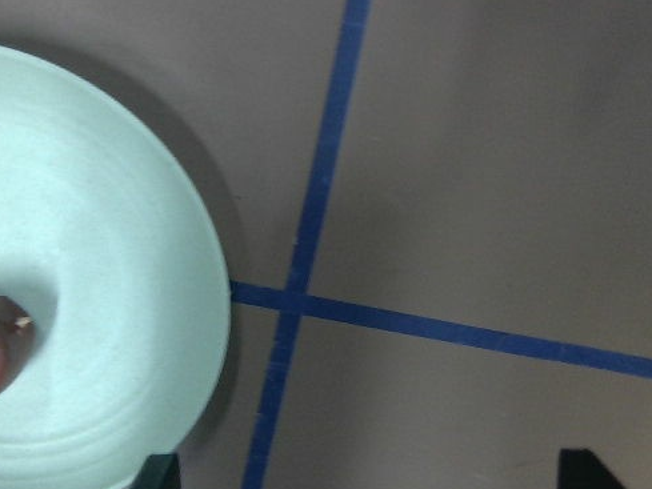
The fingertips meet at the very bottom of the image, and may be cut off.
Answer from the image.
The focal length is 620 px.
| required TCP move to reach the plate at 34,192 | left by 12.9 cm, up by 6.9 cm and forward by 10.2 cm |
